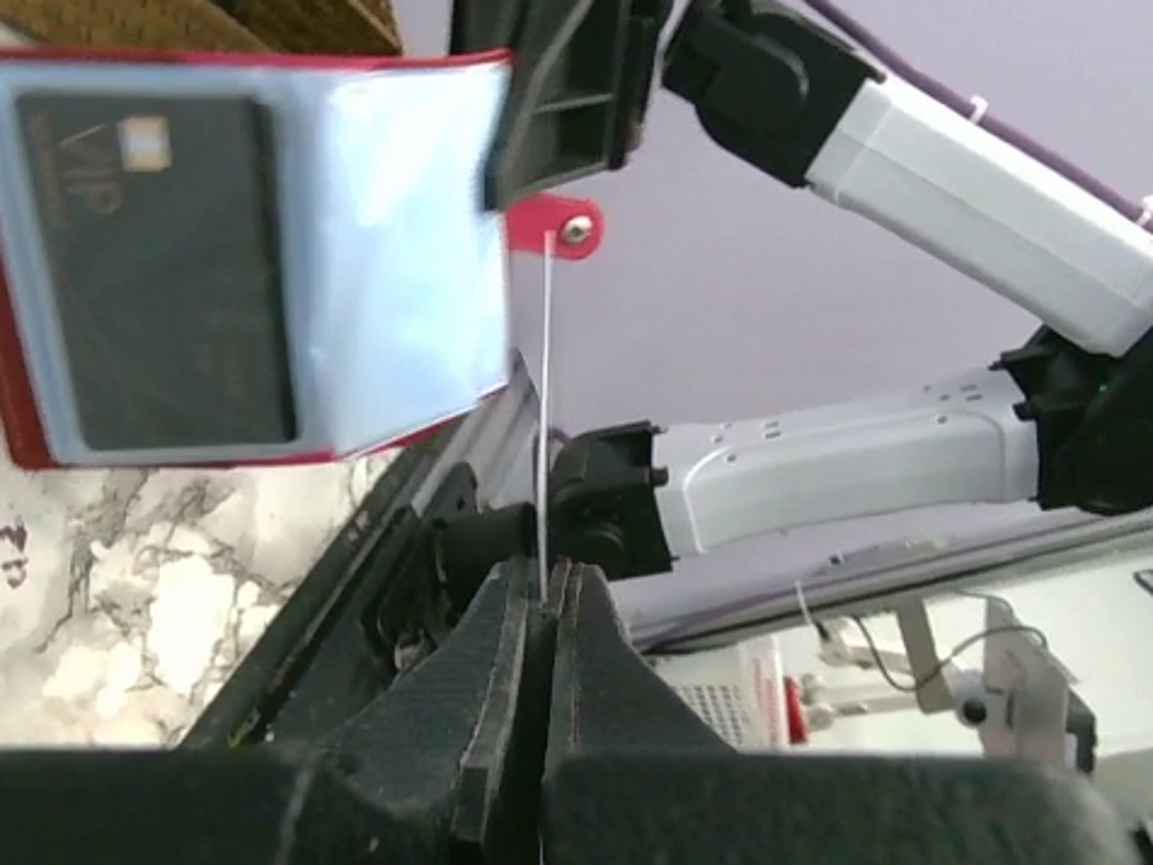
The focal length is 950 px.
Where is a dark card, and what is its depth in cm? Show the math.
Pixel: (148, 272)
Endpoints: (142, 95), (172, 448)
Size in pixels = sqrt((172 - 142)**2 + (448 - 95)**2) = 354 px
Physical size ~ 8.4 cm
Distance from the camera = focal length * physical size / size in pixels = 950 * 8.4 / 354 = 22.5 cm
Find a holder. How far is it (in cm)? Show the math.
Pixel: (224, 260)
Endpoints: (219, 56), (219, 463)
Size in pixels = 463 - 56 = 407 px
Physical size ~ 9.7 cm
Distance from the camera = focal length * physical size / size in pixels = 950 * 9.7 / 407 = 22.6 cm
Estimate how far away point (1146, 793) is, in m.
2.78
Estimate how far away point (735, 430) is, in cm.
52.3
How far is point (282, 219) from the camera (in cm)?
21.8
